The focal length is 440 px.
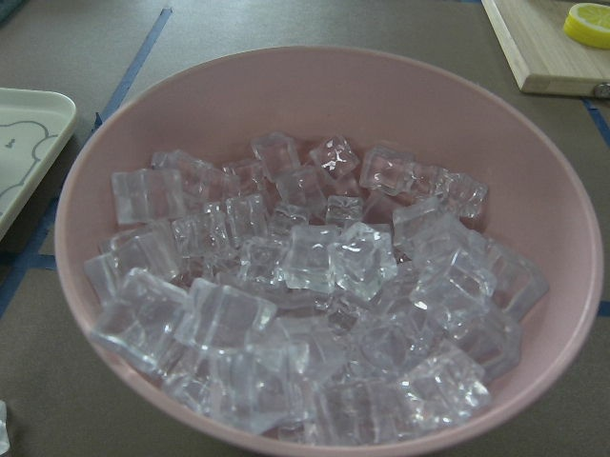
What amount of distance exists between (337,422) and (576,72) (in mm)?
385

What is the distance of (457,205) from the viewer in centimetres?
22.6

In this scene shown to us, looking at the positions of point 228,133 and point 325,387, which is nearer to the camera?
point 325,387

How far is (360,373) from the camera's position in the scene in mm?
161

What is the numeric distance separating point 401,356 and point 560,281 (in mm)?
68

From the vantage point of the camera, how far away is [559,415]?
0.702 ft

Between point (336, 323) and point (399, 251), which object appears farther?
point (399, 251)

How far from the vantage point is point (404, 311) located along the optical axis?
177 millimetres

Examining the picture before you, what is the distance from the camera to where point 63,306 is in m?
0.24

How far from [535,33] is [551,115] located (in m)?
0.11

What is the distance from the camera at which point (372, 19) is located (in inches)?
18.25

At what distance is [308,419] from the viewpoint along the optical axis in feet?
0.44

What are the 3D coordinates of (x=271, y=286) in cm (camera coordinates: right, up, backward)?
(-1.5, -2.3, -18.9)

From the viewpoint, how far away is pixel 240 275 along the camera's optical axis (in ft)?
0.62

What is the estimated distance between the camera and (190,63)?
0.40 m

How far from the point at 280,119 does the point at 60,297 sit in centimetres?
15.7

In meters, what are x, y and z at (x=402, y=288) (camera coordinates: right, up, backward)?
(0.041, -0.025, -0.188)

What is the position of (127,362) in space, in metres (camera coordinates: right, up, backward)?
(-0.051, -0.037, -0.126)

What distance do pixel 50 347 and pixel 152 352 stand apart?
12.5 centimetres

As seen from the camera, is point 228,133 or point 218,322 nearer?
point 218,322

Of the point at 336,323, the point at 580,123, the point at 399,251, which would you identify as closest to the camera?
the point at 336,323

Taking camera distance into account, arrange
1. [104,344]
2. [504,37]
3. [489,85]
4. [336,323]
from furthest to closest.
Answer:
[504,37] → [489,85] → [336,323] → [104,344]

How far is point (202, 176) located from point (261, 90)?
2.35 inches
